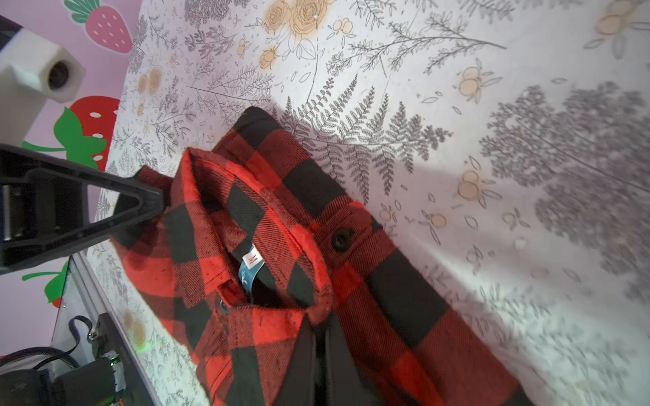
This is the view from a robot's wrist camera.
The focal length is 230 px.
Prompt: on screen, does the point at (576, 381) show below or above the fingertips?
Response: In the image, the point at (576, 381) is below the fingertips.

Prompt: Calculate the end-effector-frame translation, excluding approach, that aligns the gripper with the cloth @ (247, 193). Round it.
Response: About 2 inches to the left and 1 inch up.

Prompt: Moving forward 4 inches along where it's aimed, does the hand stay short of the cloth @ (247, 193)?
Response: no

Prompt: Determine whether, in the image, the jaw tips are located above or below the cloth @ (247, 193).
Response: The jaw tips appear below the cloth @ (247, 193) in the image.

